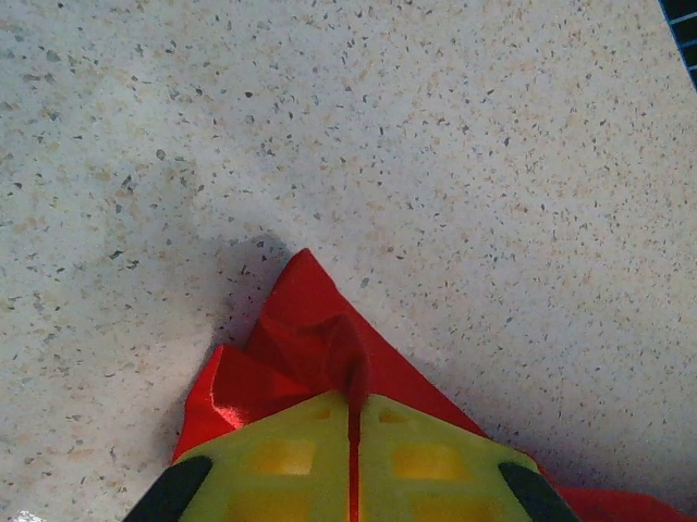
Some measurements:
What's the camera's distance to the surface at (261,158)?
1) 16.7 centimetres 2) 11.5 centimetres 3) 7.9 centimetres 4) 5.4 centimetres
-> 1)
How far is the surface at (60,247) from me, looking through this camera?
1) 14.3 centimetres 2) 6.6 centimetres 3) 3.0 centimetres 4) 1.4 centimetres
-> 1)
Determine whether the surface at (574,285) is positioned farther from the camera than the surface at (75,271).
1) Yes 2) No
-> 1)
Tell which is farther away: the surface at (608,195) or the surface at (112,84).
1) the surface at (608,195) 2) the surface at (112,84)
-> 1)
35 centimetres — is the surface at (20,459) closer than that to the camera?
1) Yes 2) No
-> 1)
